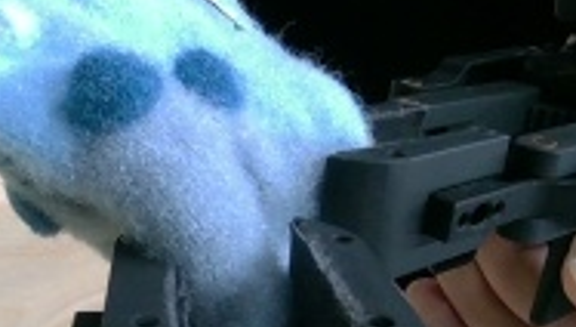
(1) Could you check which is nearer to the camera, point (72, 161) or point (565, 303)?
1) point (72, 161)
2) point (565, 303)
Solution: 1
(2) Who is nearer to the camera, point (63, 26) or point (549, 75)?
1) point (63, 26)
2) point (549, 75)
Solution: 1
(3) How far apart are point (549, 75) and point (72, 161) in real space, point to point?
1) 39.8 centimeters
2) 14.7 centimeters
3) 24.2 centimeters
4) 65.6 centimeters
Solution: 2
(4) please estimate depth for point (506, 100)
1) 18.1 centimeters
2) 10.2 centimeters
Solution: 1
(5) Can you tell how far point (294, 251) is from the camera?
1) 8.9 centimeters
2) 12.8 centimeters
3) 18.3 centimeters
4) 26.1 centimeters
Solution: 1
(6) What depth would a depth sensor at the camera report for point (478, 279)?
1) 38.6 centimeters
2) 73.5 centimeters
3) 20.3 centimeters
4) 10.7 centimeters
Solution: 3
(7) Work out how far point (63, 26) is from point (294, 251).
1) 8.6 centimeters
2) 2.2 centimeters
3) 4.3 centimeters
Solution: 3
